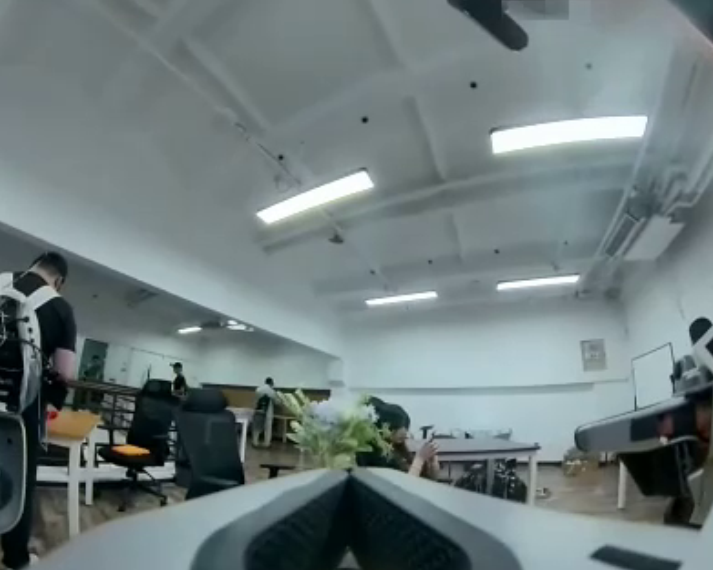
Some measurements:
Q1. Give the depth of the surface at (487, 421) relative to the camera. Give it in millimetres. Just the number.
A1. 4101

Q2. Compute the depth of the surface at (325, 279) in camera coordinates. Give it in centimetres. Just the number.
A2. 496

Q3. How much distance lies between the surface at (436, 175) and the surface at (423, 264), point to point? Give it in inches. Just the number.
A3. 65

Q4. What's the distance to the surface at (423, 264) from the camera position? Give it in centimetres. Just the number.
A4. 439

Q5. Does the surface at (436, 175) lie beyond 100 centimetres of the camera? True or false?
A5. true

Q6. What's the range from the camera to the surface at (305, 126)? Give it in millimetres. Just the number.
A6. 2573

